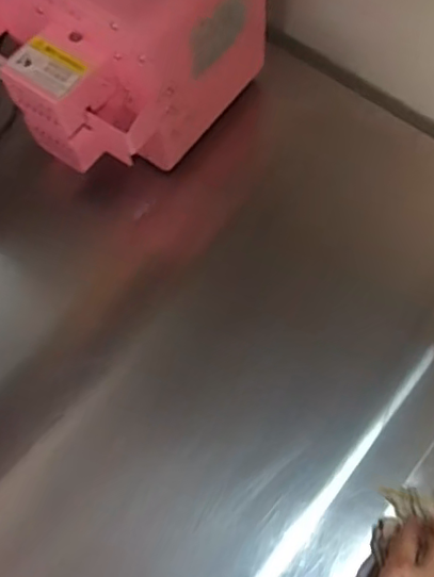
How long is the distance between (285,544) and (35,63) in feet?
4.587

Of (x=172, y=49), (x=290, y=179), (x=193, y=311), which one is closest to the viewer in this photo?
(x=172, y=49)

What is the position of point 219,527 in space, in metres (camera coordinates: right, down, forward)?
(0.006, 0.632, 1.612)

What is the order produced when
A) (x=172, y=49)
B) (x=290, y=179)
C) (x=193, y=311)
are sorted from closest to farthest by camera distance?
(x=172, y=49) < (x=290, y=179) < (x=193, y=311)

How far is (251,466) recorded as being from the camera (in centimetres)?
165.6

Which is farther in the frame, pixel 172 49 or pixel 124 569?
pixel 124 569

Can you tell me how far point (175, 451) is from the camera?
1639mm

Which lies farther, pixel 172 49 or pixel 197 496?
pixel 197 496

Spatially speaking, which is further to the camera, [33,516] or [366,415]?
[366,415]

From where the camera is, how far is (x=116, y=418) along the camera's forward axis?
1584mm

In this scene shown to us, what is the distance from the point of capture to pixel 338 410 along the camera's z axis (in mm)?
1660

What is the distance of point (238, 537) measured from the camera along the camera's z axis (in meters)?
1.609

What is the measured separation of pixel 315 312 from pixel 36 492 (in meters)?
0.811

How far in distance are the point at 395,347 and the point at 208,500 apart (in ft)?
2.073

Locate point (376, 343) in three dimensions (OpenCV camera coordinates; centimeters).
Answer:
(41.4, 14.4, 159.9)

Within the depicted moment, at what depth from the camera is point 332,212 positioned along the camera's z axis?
4.664ft

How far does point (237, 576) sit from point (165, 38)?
4.662 feet

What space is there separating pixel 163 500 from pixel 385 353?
0.690 meters

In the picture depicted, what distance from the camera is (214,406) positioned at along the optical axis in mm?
1654

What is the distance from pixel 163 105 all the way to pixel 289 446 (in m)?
1.267

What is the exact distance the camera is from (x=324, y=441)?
1.660 metres

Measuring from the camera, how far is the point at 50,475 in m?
1.511

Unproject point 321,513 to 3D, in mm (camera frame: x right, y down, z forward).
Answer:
(277, 598, 1610)
